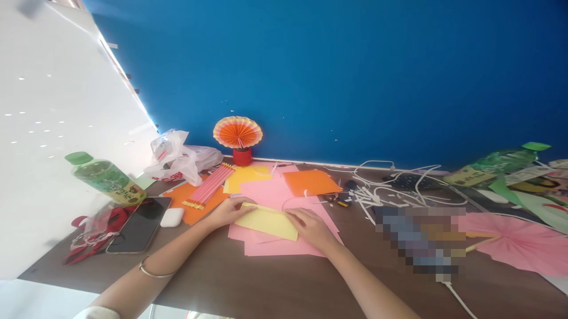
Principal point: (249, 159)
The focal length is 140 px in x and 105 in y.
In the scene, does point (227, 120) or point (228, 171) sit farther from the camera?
point (228, 171)

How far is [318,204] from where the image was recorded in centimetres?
39.7

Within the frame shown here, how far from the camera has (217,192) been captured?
42.8 centimetres

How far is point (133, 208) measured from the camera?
0.374 meters

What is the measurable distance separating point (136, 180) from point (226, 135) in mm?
353

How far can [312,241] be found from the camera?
0.943ft

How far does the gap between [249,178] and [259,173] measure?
0.144ft

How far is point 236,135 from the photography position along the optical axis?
430mm

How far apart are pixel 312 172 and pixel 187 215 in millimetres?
435

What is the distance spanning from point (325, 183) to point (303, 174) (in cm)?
7.6

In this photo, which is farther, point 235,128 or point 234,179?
point 234,179

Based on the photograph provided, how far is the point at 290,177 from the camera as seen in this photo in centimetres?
48.4

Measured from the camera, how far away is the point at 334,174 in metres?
0.515

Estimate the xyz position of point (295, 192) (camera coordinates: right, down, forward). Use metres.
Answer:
(0.138, 0.133, 0.425)

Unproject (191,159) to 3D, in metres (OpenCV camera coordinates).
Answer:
(-0.160, 0.002, 0.389)

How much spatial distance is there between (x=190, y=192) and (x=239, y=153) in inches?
8.87

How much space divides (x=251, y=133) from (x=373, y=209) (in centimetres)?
44.8

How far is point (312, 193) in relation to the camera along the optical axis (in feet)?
1.402

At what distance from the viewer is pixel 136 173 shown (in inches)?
18.34

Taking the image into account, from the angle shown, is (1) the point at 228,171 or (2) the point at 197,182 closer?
(2) the point at 197,182

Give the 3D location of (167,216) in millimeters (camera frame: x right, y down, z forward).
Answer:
(-202, 185, 346)
